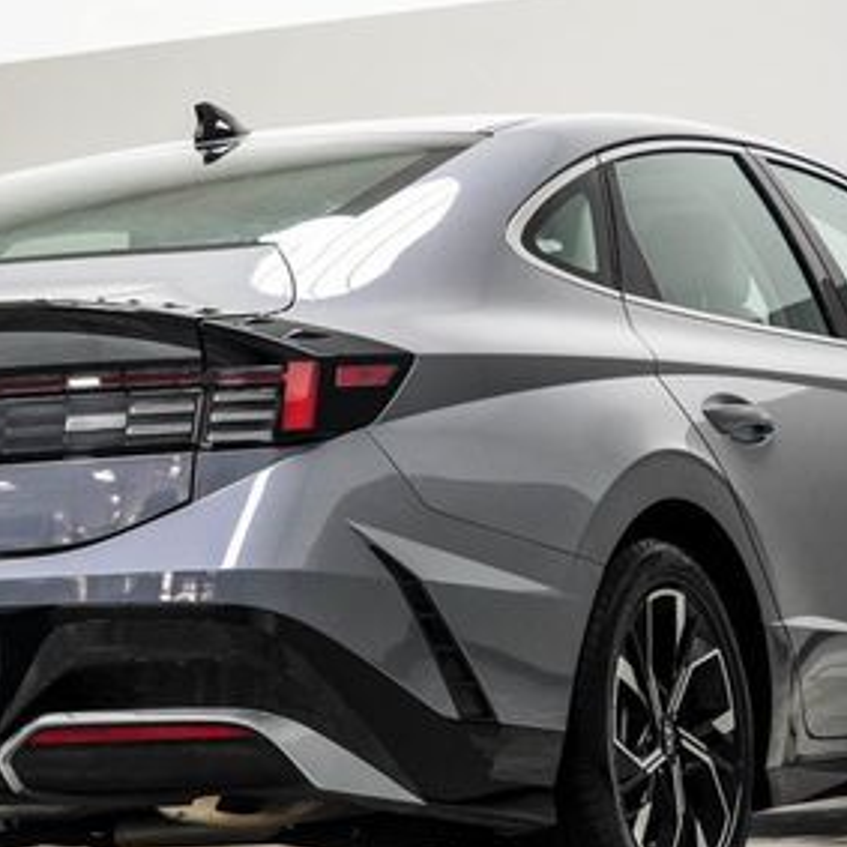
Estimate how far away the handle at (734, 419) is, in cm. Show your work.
Opposite edges: (703, 402), (773, 436)
Physical size: about 12.9 cm
Size in pixels = sqrt((773 - 703)^2 + (436 - 402)^2) = 78 px
Focal length: about 3730 px
Depth = focal length * physical size / size in pixels = 3730 * 12.9 / 78 = 616.9 cm
